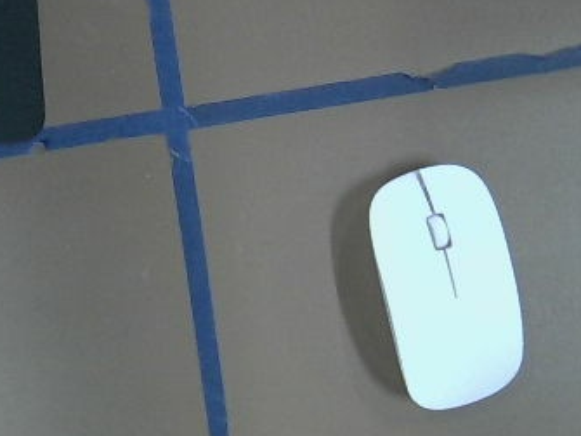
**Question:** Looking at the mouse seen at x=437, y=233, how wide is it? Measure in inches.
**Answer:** 2.3

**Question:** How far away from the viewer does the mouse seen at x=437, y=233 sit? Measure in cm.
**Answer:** 35.2

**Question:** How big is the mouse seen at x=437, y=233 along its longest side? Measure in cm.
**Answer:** 11.2

